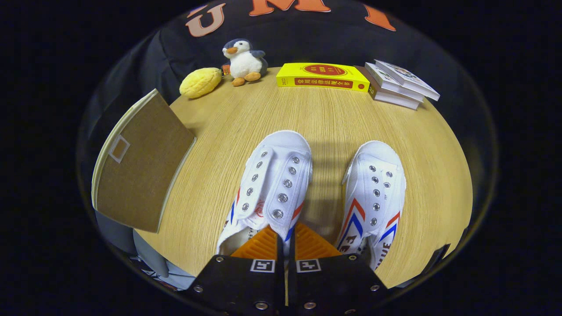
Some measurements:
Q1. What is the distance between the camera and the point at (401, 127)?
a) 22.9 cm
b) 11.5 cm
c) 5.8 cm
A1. a) 22.9 cm

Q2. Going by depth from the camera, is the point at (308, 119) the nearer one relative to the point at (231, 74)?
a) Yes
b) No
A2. a) Yes

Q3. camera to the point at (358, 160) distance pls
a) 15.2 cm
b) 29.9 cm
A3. a) 15.2 cm

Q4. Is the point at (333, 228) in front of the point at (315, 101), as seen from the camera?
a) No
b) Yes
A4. b) Yes

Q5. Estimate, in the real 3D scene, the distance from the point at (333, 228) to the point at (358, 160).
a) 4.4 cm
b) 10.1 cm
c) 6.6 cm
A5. b) 10.1 cm

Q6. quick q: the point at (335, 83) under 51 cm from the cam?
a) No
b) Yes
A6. b) Yes

